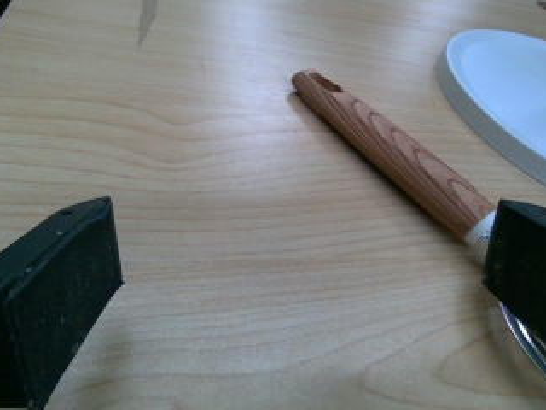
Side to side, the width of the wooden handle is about 1.9 cm.
